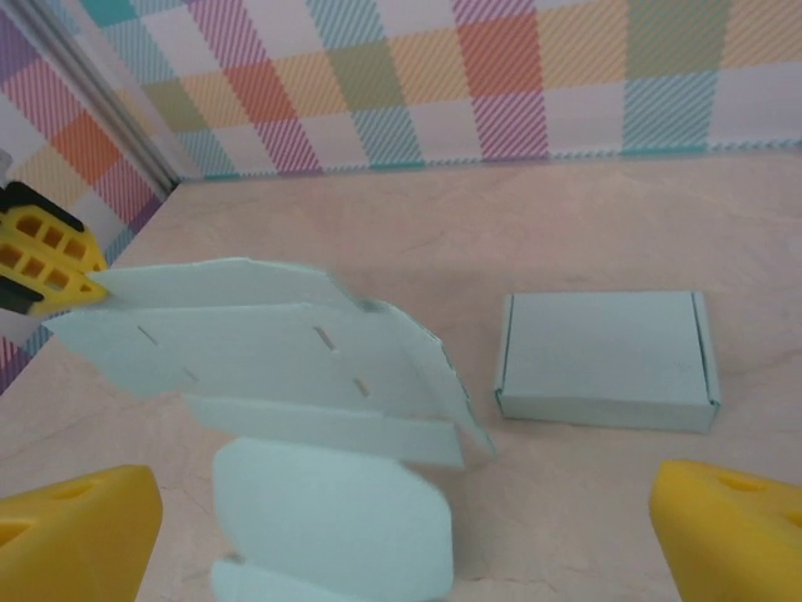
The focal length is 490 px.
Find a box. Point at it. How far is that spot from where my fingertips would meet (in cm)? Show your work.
Where the fingertips would meet: at (403, 488), depth ~ 9.3 cm
Box: at (622, 360), depth ~ 37.1 cm
Ahead = object depth - fingertip depth = 37.1 - 9.3 = 27.8 cm
Right of the fingertips ~ 17.0 cm
Down from the fingertips ~ 0.9 cm
Total distance = sqrt(ahead**2 + right**2 + down**2) = sqrt(27.8**2 + 17.0**2 + 0.9**2) = 32.6 cm
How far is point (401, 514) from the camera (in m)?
0.320
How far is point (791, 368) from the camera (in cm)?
37.0
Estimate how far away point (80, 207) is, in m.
0.792
